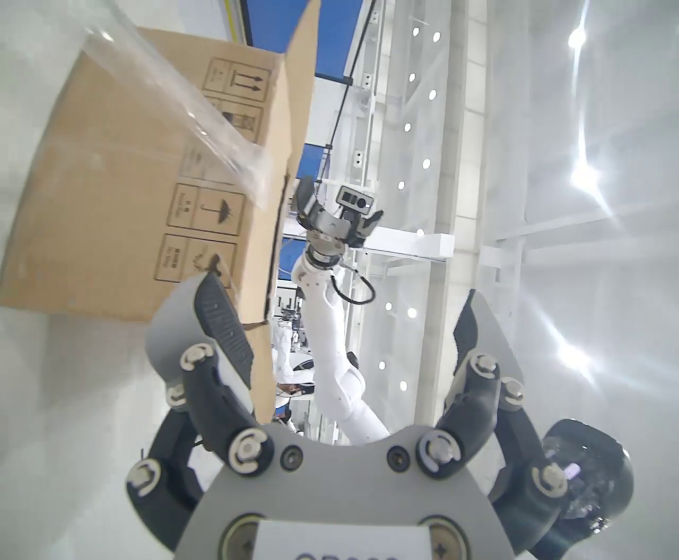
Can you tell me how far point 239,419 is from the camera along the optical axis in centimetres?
6.6

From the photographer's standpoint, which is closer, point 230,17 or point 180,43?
point 180,43

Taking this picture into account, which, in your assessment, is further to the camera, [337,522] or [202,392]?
[202,392]

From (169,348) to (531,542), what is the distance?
0.357 ft

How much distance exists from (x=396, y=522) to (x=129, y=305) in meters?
0.192

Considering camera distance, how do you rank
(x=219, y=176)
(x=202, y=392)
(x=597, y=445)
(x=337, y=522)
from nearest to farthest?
(x=337, y=522), (x=202, y=392), (x=219, y=176), (x=597, y=445)

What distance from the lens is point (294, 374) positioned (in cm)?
188.6

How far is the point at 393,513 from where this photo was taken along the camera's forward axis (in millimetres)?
49

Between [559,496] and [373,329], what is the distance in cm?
636.0

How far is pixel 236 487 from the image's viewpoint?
0.053 m

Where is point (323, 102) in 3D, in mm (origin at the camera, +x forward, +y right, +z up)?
(2955, -267, 2108)

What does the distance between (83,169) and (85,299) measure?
0.089 m

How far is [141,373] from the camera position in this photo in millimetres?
347

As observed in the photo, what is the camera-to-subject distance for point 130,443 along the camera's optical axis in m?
0.329

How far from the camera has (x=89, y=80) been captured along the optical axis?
6.55 inches

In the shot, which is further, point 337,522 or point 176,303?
point 176,303

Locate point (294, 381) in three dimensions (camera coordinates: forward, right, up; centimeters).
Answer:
(188.9, -38.3, -76.6)

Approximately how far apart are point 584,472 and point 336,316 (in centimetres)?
54.4

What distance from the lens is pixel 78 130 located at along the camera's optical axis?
6.40 inches

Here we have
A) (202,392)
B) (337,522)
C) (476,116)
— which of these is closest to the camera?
(337,522)

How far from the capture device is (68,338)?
0.215m

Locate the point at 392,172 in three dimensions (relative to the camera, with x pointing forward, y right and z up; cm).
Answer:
(611.4, 113.4, 259.4)

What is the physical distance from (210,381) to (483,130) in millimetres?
5997
